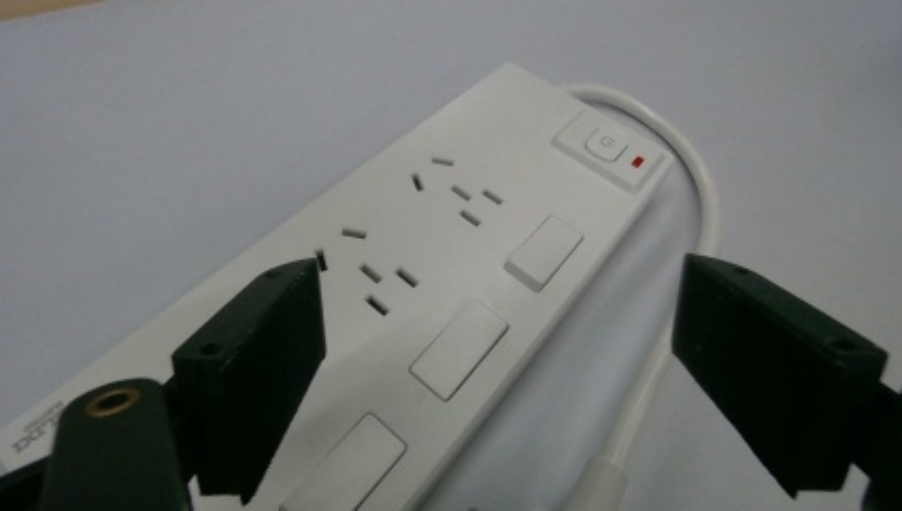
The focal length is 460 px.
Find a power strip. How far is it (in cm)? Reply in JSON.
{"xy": [462, 237], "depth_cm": 15.2}
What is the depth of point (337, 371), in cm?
12.4
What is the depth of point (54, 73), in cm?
21.0
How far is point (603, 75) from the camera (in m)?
0.247
